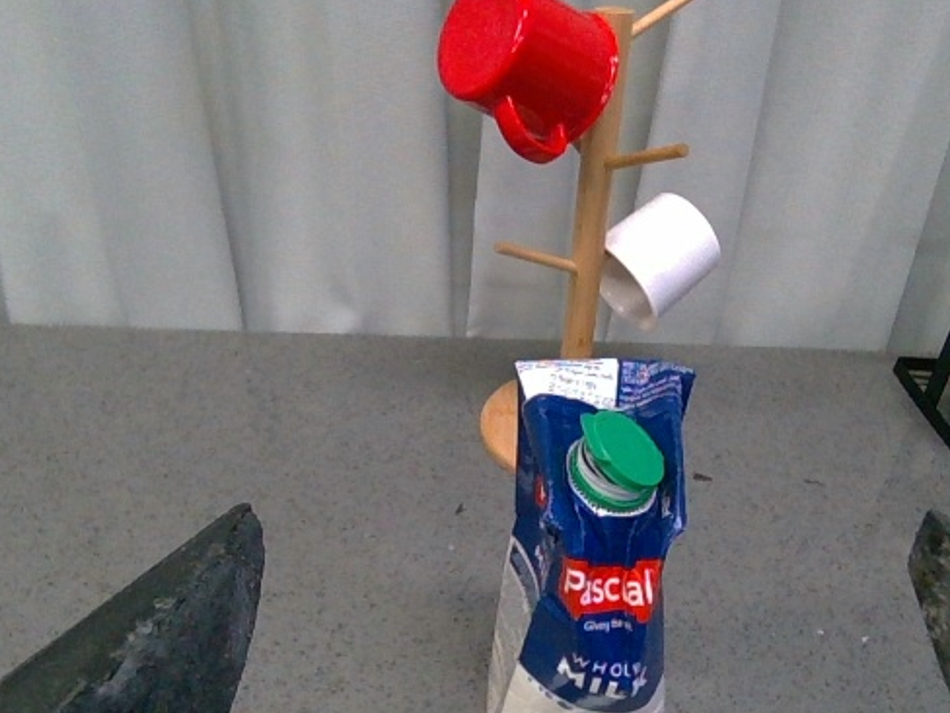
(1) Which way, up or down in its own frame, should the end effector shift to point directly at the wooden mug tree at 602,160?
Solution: down
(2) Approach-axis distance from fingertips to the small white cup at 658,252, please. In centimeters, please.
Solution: roughly 40.2 cm
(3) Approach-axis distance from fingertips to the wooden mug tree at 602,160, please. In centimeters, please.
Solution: roughly 38.9 cm
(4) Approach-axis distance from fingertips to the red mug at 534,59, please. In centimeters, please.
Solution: roughly 33.1 cm
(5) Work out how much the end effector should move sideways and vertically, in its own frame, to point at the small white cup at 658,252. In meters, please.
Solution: right: 0.087 m; down: 0.107 m
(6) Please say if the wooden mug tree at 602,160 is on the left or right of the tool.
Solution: right
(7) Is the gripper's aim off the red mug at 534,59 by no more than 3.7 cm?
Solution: yes
